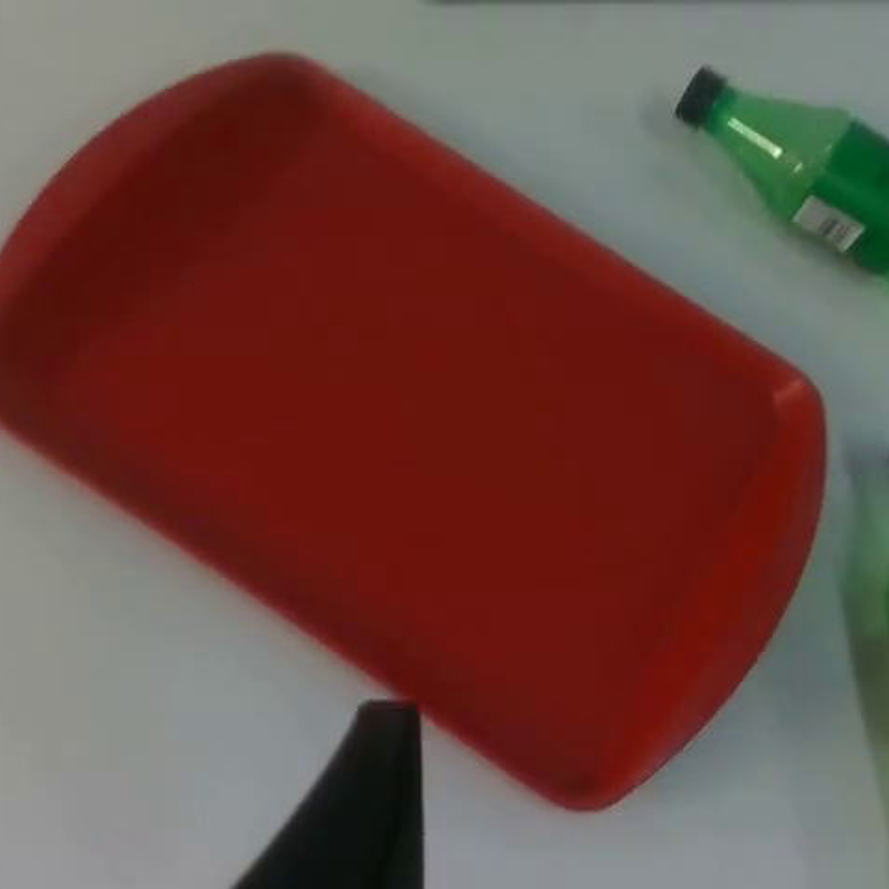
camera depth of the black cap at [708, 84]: 61.1 cm.
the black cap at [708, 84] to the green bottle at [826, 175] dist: 8.1 cm.
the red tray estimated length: 38.3 cm.
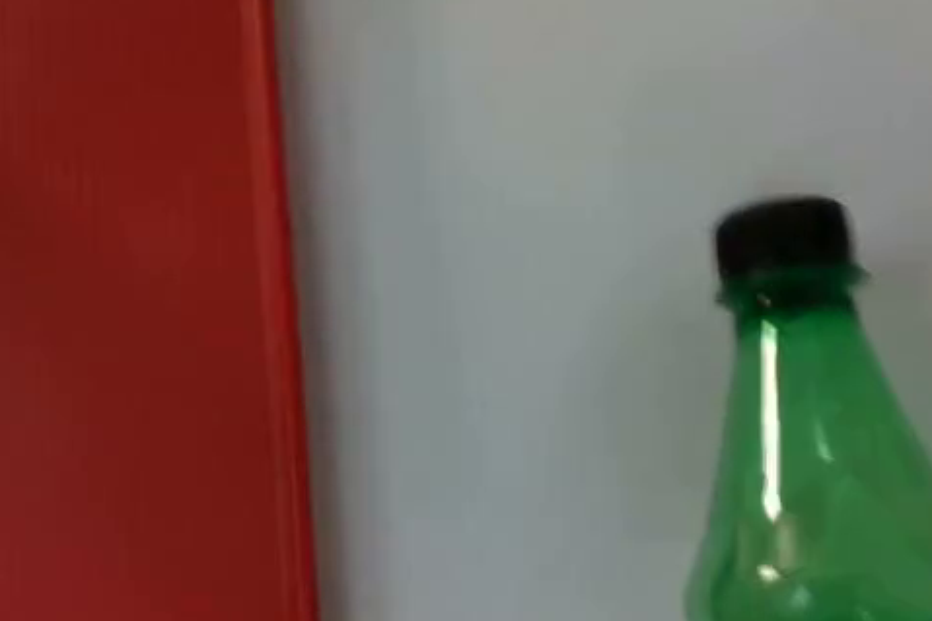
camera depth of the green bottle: 20.7 cm.
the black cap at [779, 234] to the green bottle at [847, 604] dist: 7.5 cm.
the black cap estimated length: 2.6 cm.
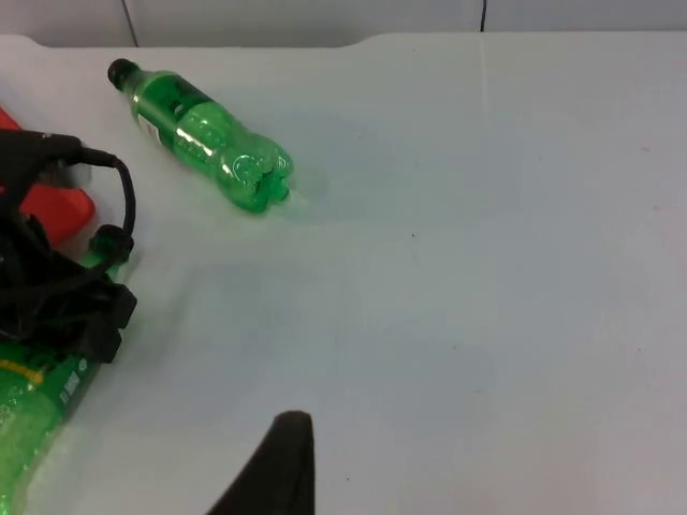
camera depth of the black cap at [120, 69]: 63.5 cm.
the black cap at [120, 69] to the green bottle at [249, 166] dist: 21.1 cm.
